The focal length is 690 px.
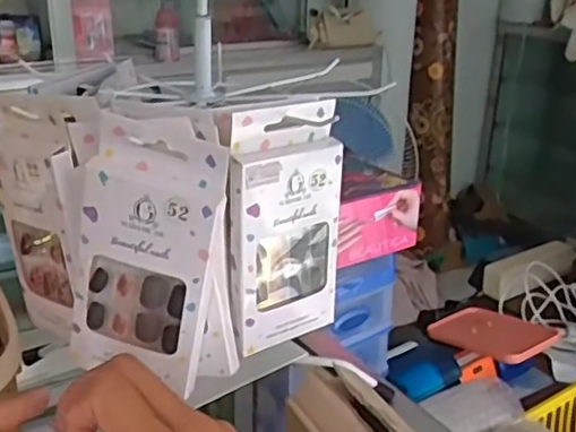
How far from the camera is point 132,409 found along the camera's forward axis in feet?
0.849

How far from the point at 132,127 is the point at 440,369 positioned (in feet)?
1.946

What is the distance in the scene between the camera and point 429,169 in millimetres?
2565

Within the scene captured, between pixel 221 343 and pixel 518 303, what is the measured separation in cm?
80.6

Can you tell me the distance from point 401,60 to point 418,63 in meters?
0.145

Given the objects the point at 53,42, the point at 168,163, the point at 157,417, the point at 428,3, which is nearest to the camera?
the point at 157,417

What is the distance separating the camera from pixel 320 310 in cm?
42.5

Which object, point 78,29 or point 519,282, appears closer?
point 519,282

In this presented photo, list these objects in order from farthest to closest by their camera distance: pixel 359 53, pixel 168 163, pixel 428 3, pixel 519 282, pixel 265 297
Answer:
pixel 428 3
pixel 359 53
pixel 519 282
pixel 265 297
pixel 168 163

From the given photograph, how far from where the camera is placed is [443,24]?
2462 mm

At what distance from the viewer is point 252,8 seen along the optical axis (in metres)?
2.209

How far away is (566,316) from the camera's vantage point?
103.8cm

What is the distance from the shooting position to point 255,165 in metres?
0.359

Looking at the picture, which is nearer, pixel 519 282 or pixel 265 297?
pixel 265 297

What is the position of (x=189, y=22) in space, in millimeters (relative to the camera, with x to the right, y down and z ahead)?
(-302, -595, 2118)

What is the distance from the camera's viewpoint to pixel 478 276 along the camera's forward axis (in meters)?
1.152

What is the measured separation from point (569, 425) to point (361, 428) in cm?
55.3

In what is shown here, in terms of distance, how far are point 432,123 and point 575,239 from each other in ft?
2.385

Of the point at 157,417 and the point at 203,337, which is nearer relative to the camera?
the point at 157,417

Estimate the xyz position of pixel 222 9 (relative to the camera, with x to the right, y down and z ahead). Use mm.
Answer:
(-208, -656, 2192)

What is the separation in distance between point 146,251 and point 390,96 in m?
2.116

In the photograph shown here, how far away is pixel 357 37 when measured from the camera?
210.7 cm

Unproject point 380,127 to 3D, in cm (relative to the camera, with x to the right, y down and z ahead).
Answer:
(21.0, -20.1, 155.9)
